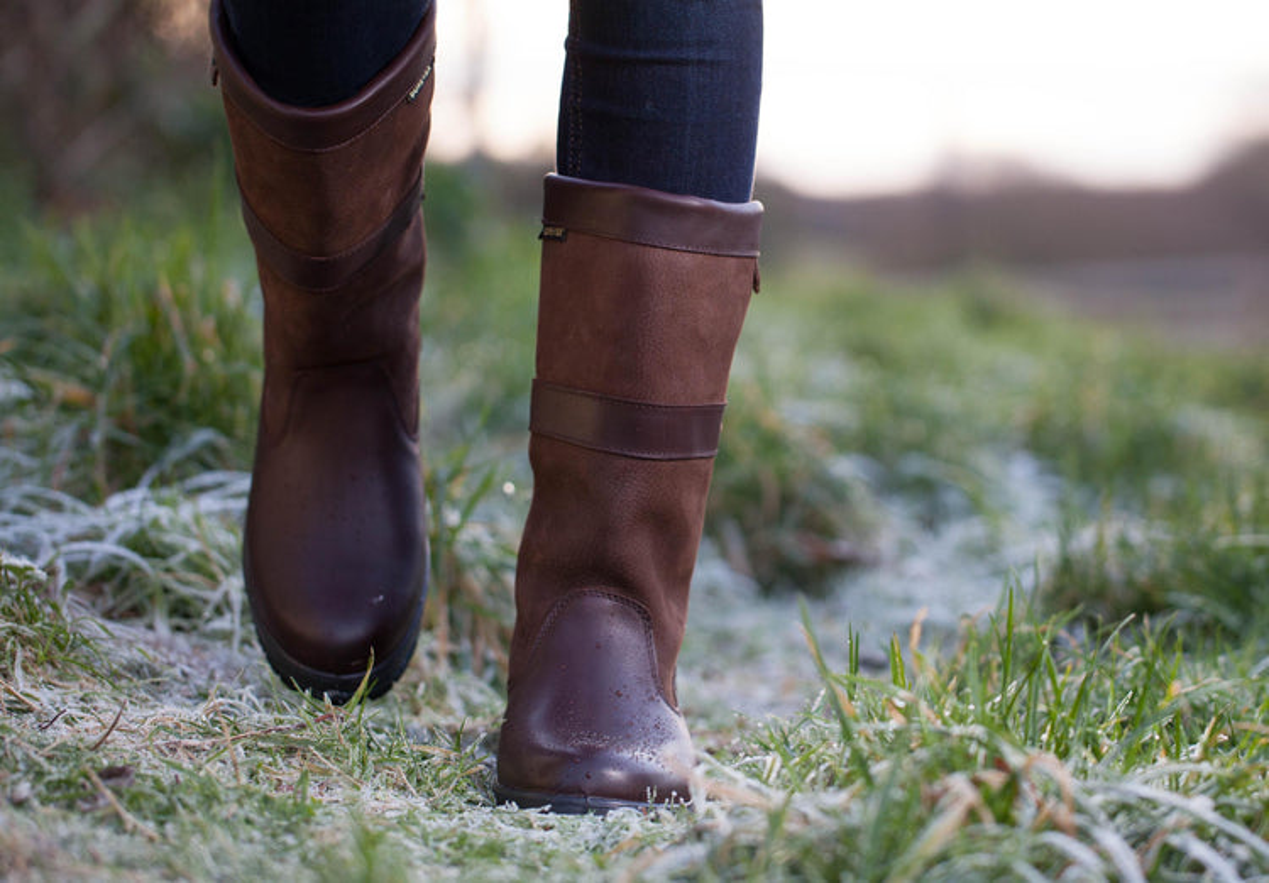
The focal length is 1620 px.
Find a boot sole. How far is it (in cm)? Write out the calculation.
Location: (576, 802)
Edges: (494, 797), (689, 804)
Span in the image = sqrt((689 - 494)^2 + (804 - 797)^2) = 195 px
Physical span ≈ 9.9 cm
Depth = focal length * physical span / span in the image = 1620 * 9.9 / 195 = 82.2 cm
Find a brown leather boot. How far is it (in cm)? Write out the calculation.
Location: (618, 486)
Edges: (577, 811), (653, 191)
Span in the image = sqrt((653 - 577)^2 + (811 - 191)^2) = 625 px
Physical span ≈ 33.5 cm
Depth = focal length * physical span / span in the image = 1620 * 33.5 / 625 = 86.8 cm
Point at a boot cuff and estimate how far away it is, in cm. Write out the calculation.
Location: (650, 217)
Edges: (543, 202), (760, 234)
Span in the image = sqrt((760 - 543)^2 + (234 - 202)^2) = 219 px
Physical span ≈ 11.6 cm
Depth = focal length * physical span / span in the image = 1620 * 11.6 / 219 = 85.8 cm
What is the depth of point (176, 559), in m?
1.046
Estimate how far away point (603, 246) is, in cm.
85.8
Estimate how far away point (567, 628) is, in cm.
87.8
